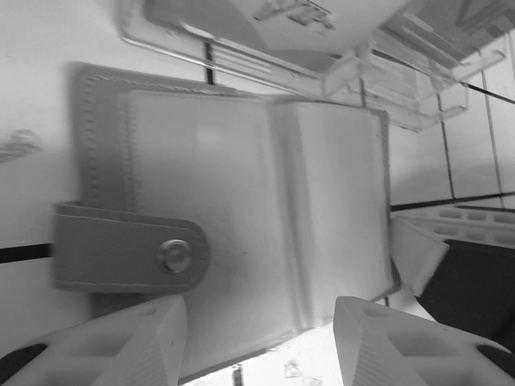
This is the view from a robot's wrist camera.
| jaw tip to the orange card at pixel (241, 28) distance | 102mm. |
